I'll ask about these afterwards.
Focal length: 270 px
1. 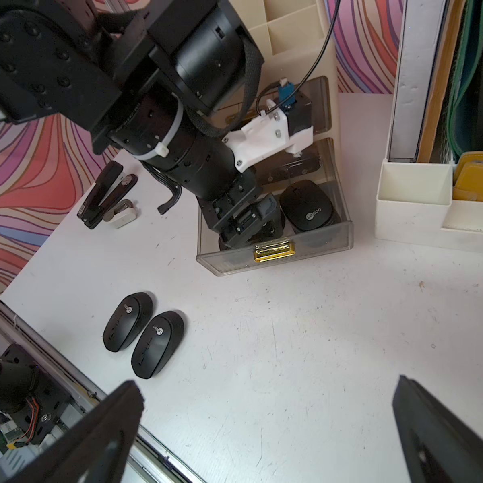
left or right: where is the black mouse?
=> Left
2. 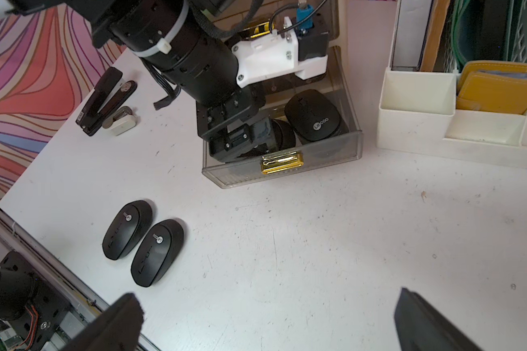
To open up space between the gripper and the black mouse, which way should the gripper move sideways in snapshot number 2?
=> Right
